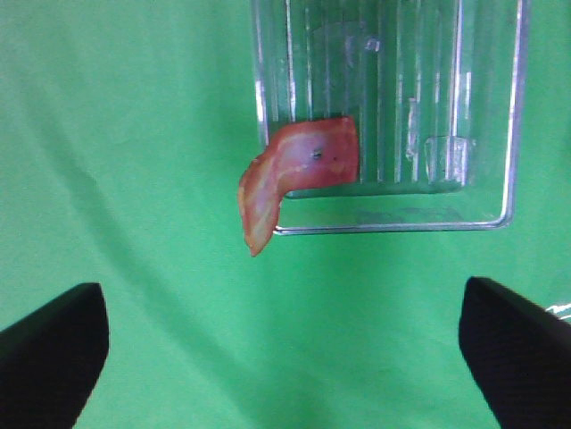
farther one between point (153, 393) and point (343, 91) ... point (153, 393)
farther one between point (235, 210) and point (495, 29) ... point (235, 210)
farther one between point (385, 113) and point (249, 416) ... point (249, 416)
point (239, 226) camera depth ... 293 millimeters
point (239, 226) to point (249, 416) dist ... 152 millimeters
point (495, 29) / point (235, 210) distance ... 184 millimeters
